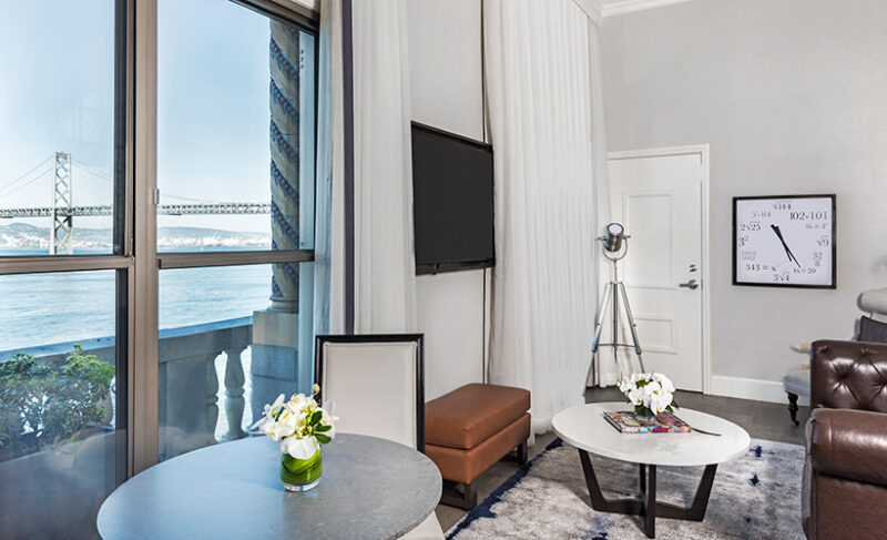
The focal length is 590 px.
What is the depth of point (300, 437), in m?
1.401
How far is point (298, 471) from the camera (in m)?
1.403
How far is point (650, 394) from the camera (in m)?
2.766
